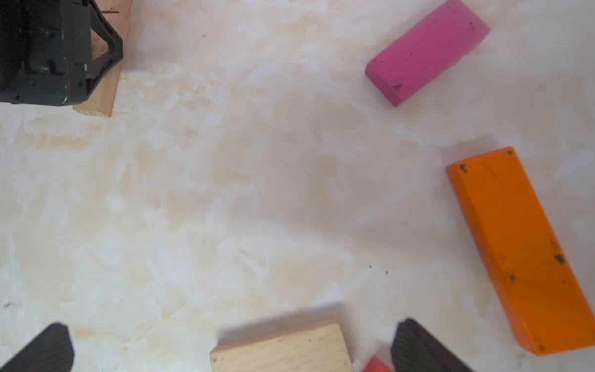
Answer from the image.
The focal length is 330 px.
Operator: Compute the depth of the pale block near (x=281, y=360) in camera coordinates.
Robot: ~0.193 m
Operator: Which of the two, the spot at (x=65, y=96) or the magenta block near (x=427, y=50), is further from the camera?
Robot: the magenta block near (x=427, y=50)
Operator: Tell me the distance between the orange block near (x=523, y=249) and the pale block near (x=281, y=360).
Robot: ~0.132 m
Operator: What is the distance between the camera and the orange block near (x=523, y=249)?
Robot: ~0.193 m
Operator: What is the direct line distance between the magenta block near (x=427, y=50) and the spot at (x=65, y=96)?
Robot: ~0.197 m
